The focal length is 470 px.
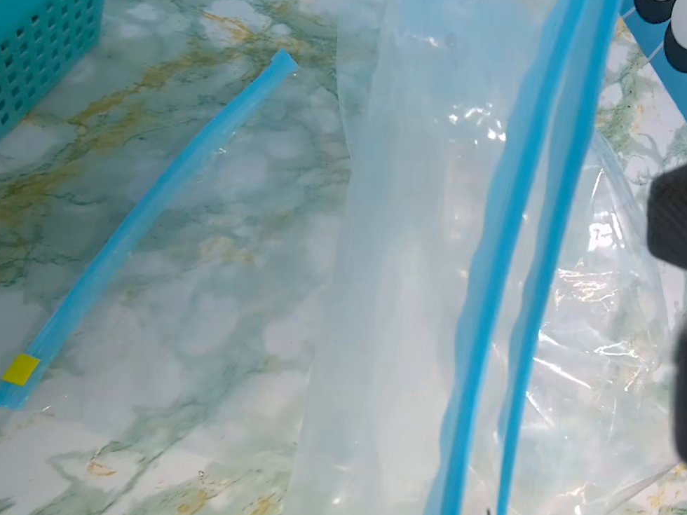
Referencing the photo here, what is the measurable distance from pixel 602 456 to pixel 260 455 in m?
0.263

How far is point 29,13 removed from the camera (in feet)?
0.898

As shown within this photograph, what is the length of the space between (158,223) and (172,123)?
0.242ft

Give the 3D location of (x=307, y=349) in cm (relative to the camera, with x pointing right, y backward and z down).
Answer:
(-2.0, -33.8, 5.9)

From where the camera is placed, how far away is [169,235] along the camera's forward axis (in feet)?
1.158

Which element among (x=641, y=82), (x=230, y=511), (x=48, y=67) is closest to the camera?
(x=230, y=511)

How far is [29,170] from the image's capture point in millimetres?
355

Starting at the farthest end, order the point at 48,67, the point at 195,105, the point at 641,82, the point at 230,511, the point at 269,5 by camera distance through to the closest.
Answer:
the point at 641,82, the point at 269,5, the point at 195,105, the point at 48,67, the point at 230,511

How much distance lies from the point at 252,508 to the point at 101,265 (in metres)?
0.161

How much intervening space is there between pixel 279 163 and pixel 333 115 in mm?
65

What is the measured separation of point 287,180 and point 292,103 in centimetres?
6.7

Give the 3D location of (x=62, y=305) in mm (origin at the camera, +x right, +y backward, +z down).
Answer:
(-149, -326, 28)

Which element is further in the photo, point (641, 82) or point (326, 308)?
point (641, 82)

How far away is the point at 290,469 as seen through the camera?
307 millimetres

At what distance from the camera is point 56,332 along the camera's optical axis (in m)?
0.318

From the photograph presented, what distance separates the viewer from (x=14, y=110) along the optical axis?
1.137 feet

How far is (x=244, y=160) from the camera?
1.264 feet

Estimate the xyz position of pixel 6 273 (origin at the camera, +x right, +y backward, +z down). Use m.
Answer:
(-0.176, -0.330, 0.011)

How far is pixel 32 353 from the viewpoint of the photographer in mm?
312

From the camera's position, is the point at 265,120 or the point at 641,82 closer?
the point at 265,120

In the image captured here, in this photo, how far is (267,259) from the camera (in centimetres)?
35.8

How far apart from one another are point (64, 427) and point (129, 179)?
14.6 centimetres

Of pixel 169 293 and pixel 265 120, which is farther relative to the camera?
pixel 265 120
